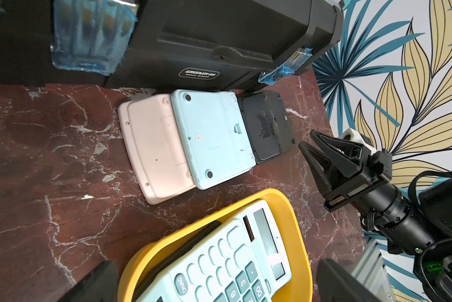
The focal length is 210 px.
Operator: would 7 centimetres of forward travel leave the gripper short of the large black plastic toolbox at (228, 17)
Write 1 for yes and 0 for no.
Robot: 1
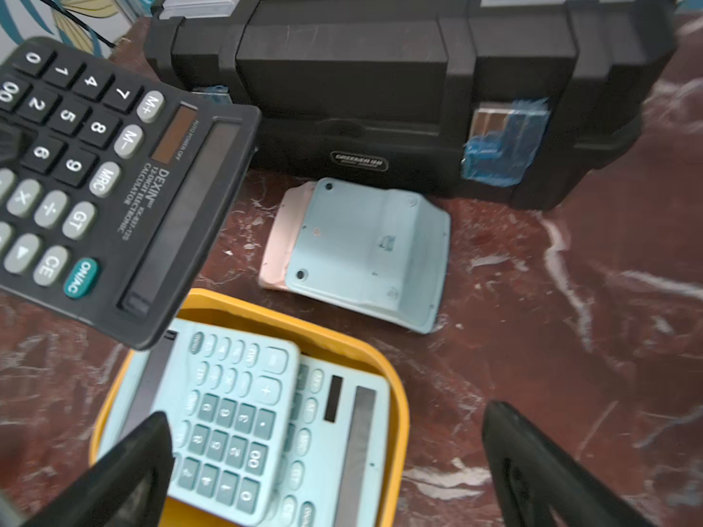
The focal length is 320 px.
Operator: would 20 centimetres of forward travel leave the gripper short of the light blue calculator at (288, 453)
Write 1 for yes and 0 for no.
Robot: 0
